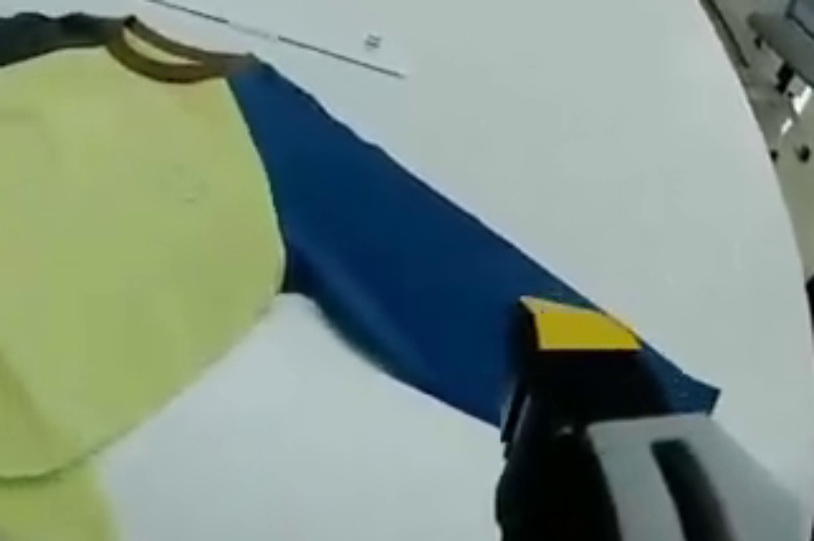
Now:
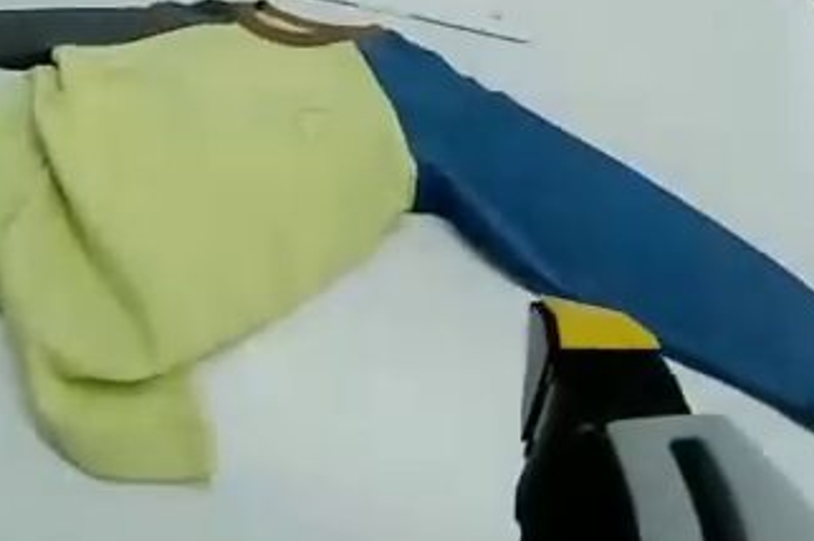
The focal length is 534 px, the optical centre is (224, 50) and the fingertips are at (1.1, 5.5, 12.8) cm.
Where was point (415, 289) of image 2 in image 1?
[286, 381]
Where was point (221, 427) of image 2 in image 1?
[115, 513]
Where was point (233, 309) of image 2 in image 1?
[110, 404]
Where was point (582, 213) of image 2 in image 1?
[452, 292]
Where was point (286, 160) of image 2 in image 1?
[156, 233]
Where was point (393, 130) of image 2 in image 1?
[263, 193]
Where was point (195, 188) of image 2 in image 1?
[67, 267]
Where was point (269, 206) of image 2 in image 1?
[140, 289]
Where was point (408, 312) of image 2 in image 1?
[279, 402]
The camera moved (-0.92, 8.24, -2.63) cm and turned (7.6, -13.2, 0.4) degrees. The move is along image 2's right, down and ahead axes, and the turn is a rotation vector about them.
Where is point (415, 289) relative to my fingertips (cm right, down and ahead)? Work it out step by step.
In image 1: (286, 381)
Lens distortion: too large to triangulate
Depth by eye ≈ 22.6 cm
Right of the camera ≈ 9.2 cm
Down from the camera ≈ 11.5 cm
From the fingertips = (right, down, depth) − fingertips = (9.2, 11.5, 22.6) − (1.1, 5.5, 12.8) = (8.1, 6.0, 9.8) cm
Would the fingertips close on that exact spot? no
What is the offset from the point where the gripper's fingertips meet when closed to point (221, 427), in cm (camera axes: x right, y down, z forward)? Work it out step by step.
In image 1: (115, 513)
Lens distortion: too large to triangulate
Depth by eye ≈ 17.6 cm
Right of the camera ≈ -0.1 cm
Down from the camera ≈ 15.2 cm
From the fingertips = (right, down, depth) − fingertips = (-0.1, 15.2, 17.6) − (1.1, 5.5, 12.8) = (-1.2, 9.7, 4.8) cm
Would the fingertips close on that exact spot? no
